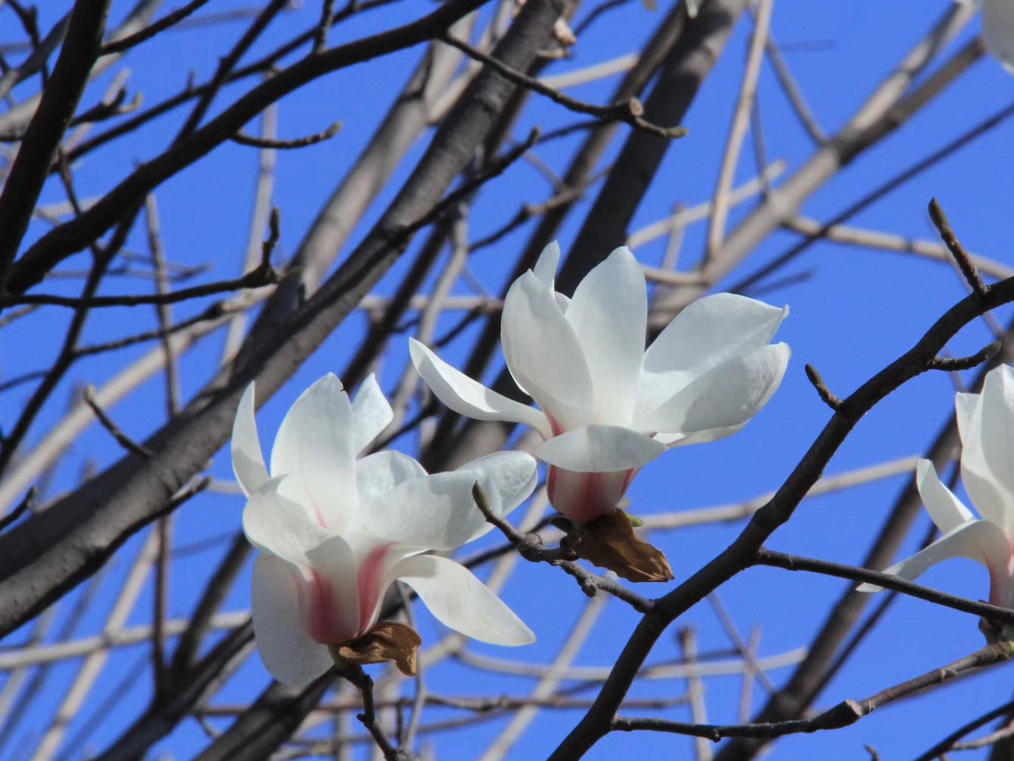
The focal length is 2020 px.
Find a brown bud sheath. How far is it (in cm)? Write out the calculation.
Pixel: (620, 549)
Opposite edges: (577, 527), (673, 577)
Span in the image = sqrt((673 - 577)**2 + (577 - 527)**2) = 108 px
Actual span ~ 3.7 cm
Distance from the camera = focal length * actual span / span in the image = 2020 * 3.7 / 108 = 69.2 cm
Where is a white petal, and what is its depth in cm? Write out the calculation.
Pixel: (611, 332)
Opposite edges: (611, 252), (613, 424)
Span in the image = sqrt((613 - 611)**2 + (424 - 252)**2) = 172 px
Actual span ~ 5.7 cm
Distance from the camera = focal length * actual span / span in the image = 2020 * 5.7 / 172 = 66.9 cm
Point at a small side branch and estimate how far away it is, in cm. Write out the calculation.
Pixel: (835, 712)
Opposite edges: (610, 727), (1012, 657)
Span in the image = sqrt((1012 - 610)**2 + (727 - 657)**2) = 408 px
Actual span ~ 13.5 cm
Distance from the camera = focal length * actual span / span in the image = 2020 * 13.5 / 408 = 66.8 cm
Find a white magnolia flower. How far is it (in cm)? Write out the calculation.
Pixel: (619, 376)
Opposite edges: (435, 391), (784, 361)
Span in the image = sqrt((784 - 435)**2 + (391 - 361)**2) = 350 px
Actual span ~ 11.7 cm
Distance from the camera = focal length * actual span / span in the image = 2020 * 11.7 / 350 = 67.5 cm
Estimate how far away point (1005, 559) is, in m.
0.739
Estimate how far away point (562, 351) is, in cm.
66.3
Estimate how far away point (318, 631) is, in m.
0.702
